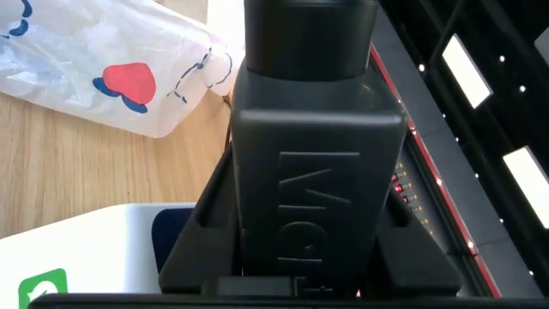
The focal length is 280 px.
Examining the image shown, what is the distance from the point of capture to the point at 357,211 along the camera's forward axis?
6.3 cm

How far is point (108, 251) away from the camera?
9.0cm

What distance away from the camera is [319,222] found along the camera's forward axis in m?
0.065

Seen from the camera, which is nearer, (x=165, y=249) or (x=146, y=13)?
(x=165, y=249)

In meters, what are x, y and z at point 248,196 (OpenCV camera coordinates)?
(-0.005, 0.009, 0.062)

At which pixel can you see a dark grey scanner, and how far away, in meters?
[313, 172], 0.057 meters

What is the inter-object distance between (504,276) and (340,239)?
228.7 cm

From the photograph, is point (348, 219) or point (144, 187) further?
point (144, 187)

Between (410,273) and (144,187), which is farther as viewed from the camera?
(144,187)

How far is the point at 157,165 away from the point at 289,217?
18.0 cm

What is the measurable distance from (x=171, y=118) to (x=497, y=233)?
2.310m

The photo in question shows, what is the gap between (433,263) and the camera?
6.8 cm

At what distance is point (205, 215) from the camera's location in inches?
3.27

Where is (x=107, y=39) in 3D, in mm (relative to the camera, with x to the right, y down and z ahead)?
(-77, -55, 132)

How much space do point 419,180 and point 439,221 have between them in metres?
0.281

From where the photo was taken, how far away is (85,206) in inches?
5.76

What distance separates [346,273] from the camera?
7.5 centimetres

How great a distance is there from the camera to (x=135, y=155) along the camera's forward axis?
200 millimetres
